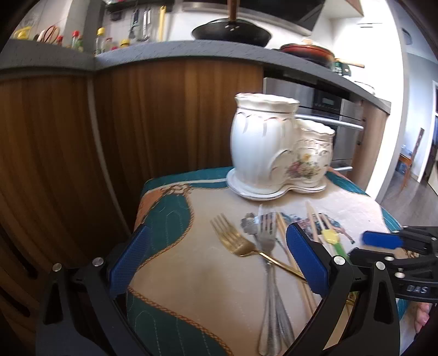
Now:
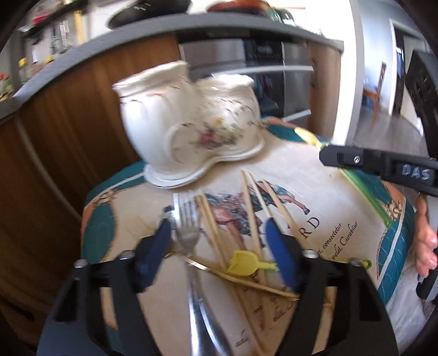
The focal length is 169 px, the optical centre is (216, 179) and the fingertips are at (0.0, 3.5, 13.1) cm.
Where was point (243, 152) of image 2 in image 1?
[312, 187]
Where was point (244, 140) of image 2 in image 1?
[316, 178]
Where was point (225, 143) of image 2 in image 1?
[303, 175]
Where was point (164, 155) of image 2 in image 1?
[264, 170]
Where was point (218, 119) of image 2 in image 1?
[307, 155]
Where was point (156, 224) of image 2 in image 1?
[237, 227]
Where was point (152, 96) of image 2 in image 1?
[275, 120]
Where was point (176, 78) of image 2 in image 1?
[292, 112]
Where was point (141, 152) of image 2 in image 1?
[239, 161]
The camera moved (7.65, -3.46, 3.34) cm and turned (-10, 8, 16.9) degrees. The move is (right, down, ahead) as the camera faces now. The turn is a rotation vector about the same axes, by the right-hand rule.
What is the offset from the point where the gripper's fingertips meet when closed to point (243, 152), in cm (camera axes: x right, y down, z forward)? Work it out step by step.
Match in image 1: (312, 187)
Lens distortion: too large to triangulate
Depth by eye ≈ 23.0 cm
Right of the camera = (x − centre x) × depth / focal length = (243 − 216) × 23.0 / 169 = 3.7 cm
Down from the camera = (y − centre y) × depth / focal length = (152 − 179) × 23.0 / 169 = -3.7 cm
Offset = (right, down, depth) − fingertips = (3.7, -3.7, 23.0) − (0.0, 3.5, 13.1) = (3.7, -7.2, 9.9) cm
Between the fingers? no
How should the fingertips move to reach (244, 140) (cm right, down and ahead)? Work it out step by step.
Match in image 1: (316, 178)
Lens distortion: too large to triangulate
Depth by eye ≈ 21.4 cm
Right of the camera ≈ 3.6 cm
Down from the camera ≈ -5.1 cm
Offset = (right, down, depth) − fingertips = (3.6, -5.1, 21.4) − (0.0, 3.5, 13.1) = (3.6, -8.6, 8.3) cm
Between the fingers? no
